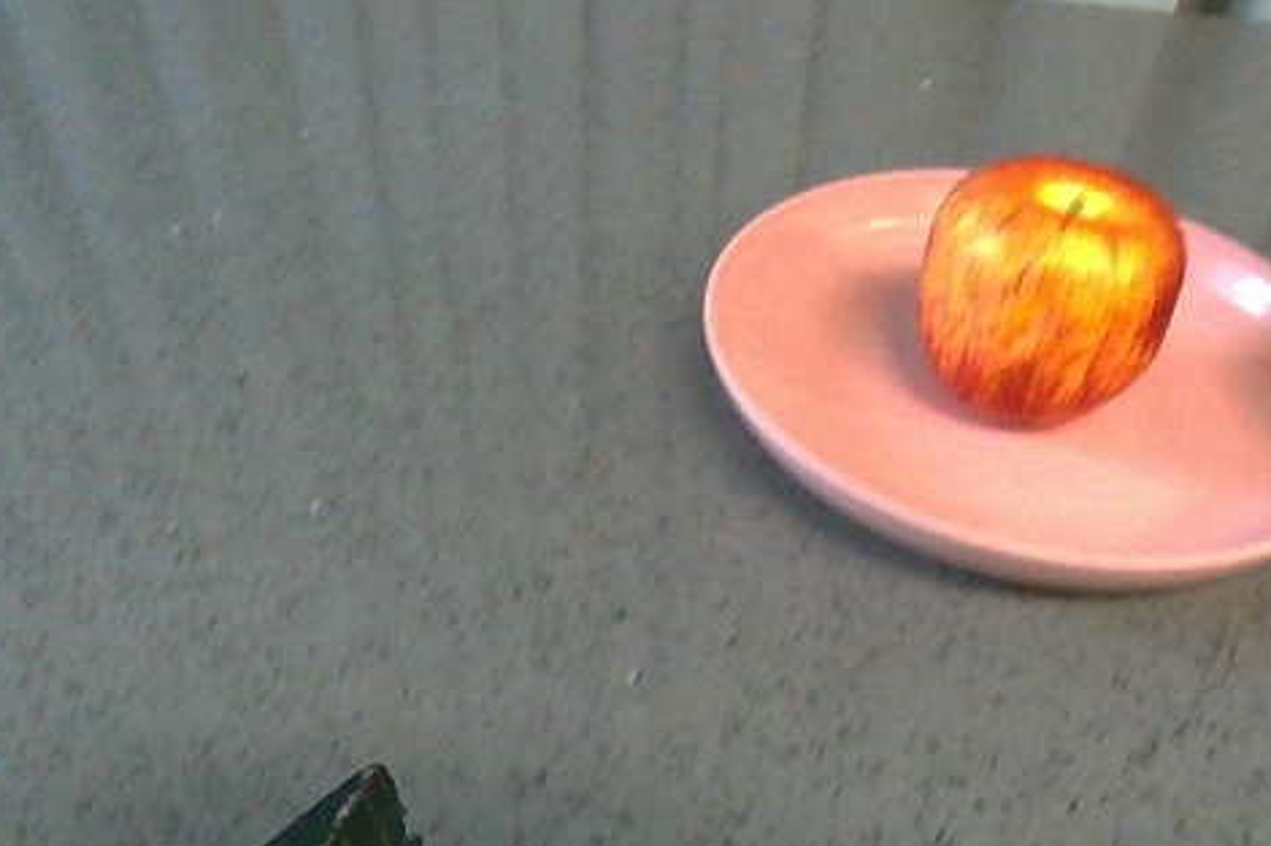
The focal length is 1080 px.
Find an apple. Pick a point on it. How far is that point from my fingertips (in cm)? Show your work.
Where the fingertips would meet: at (835, 780), depth ≈ 10.2 cm
Apple: at (1056, 255), depth ≈ 26.9 cm
Ahead = object depth - fingertip depth = 26.9 - 10.2 = 16.7 cm
Right of the fingertips ≈ 7.0 cm
Down from the fingertips ≈ -9.6 cm
Distance = √(ahead² + right² + down²) = √(16.7² + 7.0² + (-9.6)²) = 20.5 cm
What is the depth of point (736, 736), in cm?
23.5
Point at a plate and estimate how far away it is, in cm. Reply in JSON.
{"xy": [1248, 441], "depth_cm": 31.6}
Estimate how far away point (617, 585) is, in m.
0.265
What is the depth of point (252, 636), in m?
0.247
